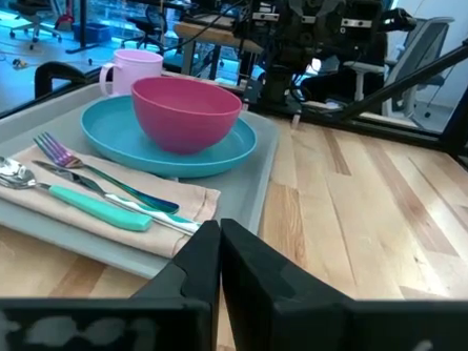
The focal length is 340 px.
[request] Would you say the pink bowl at <185, 114> is wider than 9.6 cm? (Y/N)
[reply] Y
[request] The spoon at <7, 172> or the beige napkin at <162, 241>: which one is nearer the camera?
[reply] the beige napkin
[request] What's the range from the camera to the pink cup at <137, 65>? Round it.
[reply] 61 cm
